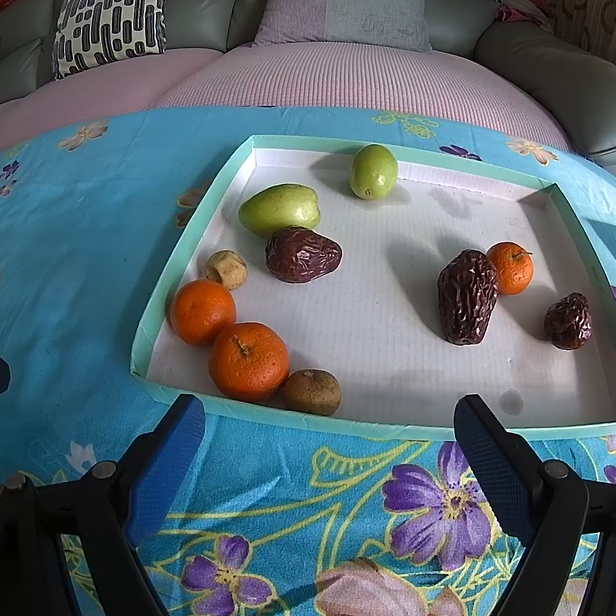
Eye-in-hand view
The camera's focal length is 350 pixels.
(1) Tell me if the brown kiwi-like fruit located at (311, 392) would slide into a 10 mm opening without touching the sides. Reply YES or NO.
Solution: NO
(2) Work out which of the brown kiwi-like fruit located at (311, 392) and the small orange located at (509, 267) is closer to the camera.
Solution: brown kiwi-like fruit
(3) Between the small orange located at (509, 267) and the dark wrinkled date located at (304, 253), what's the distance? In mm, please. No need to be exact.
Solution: 130
